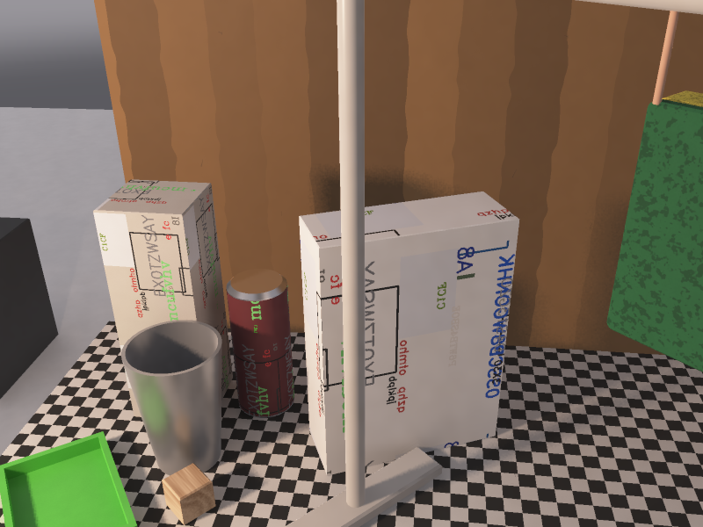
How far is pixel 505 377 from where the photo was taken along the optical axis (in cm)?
69.7

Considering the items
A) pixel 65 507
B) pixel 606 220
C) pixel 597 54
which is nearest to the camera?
pixel 65 507

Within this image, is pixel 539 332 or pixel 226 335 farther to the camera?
pixel 539 332

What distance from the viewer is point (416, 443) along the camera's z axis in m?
0.594

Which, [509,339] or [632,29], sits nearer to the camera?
[632,29]

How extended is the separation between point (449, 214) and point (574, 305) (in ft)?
1.278

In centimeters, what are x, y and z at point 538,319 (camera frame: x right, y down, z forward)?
(23.3, 7.0, 86.7)

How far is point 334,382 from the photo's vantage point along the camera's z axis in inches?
21.15

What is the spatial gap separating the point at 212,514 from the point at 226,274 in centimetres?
39.6

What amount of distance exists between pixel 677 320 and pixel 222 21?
61.2 centimetres

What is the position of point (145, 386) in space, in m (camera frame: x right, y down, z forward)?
(-0.156, 0.094, 0.526)

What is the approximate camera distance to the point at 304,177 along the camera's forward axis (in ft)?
2.681

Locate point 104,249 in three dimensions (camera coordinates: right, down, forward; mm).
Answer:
(-202, -11, 567)

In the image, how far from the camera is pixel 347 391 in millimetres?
484

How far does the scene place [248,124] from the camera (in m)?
0.795

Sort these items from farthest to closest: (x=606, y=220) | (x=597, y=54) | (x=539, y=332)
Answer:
(x=539, y=332) → (x=606, y=220) → (x=597, y=54)

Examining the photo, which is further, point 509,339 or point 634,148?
point 509,339

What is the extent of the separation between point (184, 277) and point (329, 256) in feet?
0.482

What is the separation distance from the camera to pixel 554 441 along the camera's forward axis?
2.015 ft

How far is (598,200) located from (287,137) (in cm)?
36.1

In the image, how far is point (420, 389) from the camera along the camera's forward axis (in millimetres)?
568

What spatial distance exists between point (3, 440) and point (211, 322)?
1649 millimetres

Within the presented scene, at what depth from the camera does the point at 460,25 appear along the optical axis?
71.7cm
